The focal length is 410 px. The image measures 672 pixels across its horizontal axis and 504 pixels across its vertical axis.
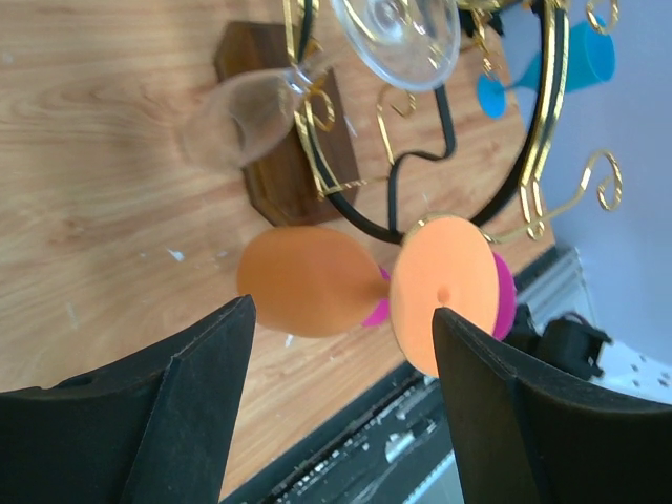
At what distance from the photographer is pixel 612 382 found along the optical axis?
0.474 meters

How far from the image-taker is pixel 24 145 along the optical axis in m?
0.308

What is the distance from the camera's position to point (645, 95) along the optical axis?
61.8 centimetres

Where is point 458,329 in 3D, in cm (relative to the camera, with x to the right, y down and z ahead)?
(3.2, 2.1, 11.5)

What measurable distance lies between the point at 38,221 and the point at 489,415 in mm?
352

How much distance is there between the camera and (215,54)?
39.7 cm

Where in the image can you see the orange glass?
(446, 289)

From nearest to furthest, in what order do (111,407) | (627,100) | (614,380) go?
(111,407) → (614,380) → (627,100)

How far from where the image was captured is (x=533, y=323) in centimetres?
65.9

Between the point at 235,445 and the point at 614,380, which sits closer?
the point at 235,445

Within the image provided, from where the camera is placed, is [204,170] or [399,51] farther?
[204,170]

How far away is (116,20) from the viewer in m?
0.349

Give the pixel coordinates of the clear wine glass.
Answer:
[394, 36]

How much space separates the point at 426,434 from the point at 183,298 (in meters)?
0.360

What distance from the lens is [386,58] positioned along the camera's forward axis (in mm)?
160

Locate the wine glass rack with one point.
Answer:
[281,176]

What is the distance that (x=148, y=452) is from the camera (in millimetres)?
70

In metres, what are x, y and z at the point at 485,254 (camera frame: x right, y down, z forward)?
(0.072, -0.001, 0.207)

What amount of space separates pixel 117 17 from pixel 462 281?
0.366 meters

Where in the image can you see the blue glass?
(588, 65)

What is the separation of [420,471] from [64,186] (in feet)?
1.659

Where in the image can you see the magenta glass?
(504, 299)
